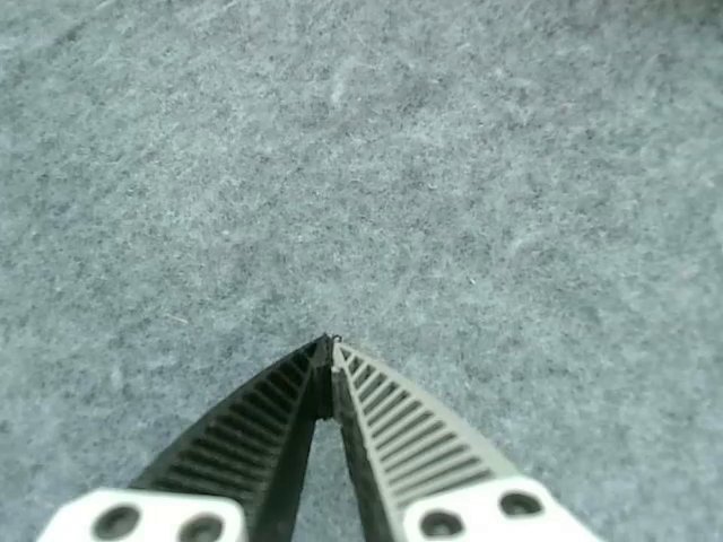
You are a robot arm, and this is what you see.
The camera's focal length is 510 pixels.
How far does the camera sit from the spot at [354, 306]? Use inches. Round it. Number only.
5
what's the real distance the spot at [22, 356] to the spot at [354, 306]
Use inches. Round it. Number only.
4
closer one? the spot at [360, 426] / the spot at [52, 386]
spot at [360, 426]
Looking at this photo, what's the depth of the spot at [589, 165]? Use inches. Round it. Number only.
5
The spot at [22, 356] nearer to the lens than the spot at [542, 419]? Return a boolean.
False
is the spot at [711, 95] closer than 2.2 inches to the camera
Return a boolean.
False
